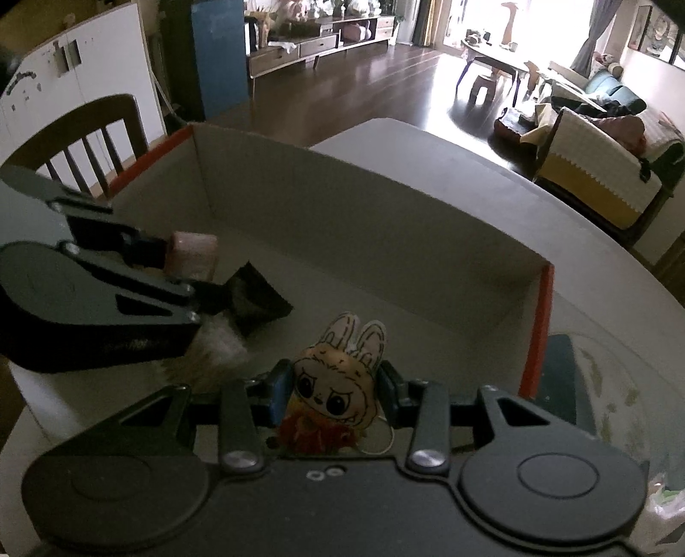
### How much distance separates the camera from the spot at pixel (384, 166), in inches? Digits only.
14.2

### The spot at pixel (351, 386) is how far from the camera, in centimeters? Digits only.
13.4

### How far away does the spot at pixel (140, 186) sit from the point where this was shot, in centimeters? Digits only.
19.2

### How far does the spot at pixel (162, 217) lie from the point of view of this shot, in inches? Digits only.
9.1

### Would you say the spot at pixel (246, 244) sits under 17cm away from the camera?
Nope.

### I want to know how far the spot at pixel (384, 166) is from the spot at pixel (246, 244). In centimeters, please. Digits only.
19.5

